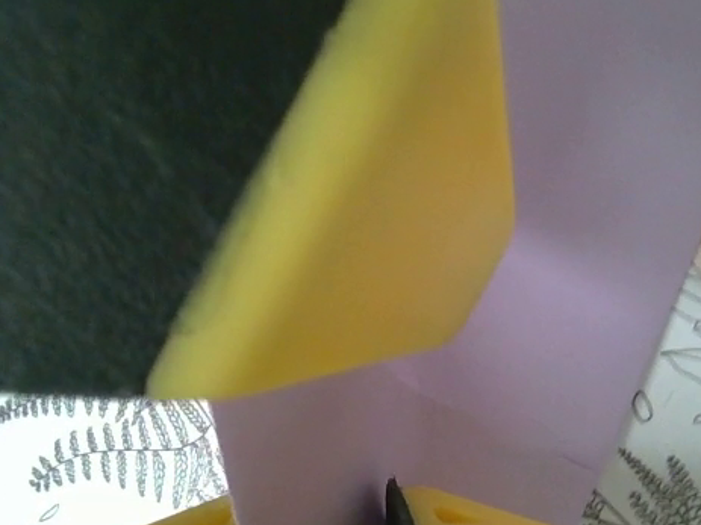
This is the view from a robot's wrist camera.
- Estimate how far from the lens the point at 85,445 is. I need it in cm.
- 14.2 centimetres.
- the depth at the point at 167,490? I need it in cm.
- 13.3 centimetres.
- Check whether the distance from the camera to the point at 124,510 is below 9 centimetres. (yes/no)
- No.
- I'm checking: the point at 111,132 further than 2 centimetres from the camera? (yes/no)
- Yes.
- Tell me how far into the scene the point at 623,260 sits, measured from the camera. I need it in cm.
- 11.6 centimetres.
